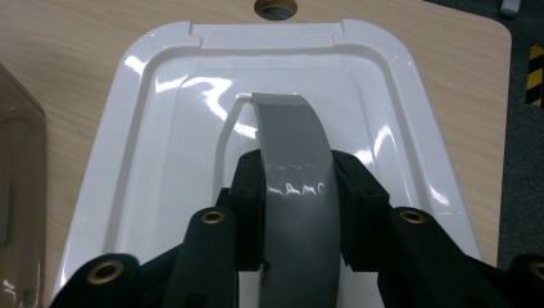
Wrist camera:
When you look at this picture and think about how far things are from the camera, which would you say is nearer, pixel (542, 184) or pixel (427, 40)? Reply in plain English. Pixel (427, 40) is closer to the camera.
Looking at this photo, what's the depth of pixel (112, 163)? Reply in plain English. Estimated at 12.2 centimetres.
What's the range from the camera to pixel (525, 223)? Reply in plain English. 84.1 centimetres, roughly.
